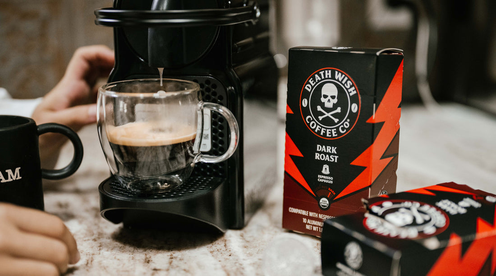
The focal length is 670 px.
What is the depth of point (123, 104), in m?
0.496
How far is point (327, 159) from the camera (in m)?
0.521
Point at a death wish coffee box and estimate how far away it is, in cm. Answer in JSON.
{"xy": [339, 132], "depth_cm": 51.2}
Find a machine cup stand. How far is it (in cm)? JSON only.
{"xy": [168, 206], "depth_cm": 50.4}
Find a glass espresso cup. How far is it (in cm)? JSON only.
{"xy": [155, 132], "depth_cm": 49.7}
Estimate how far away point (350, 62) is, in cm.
49.9
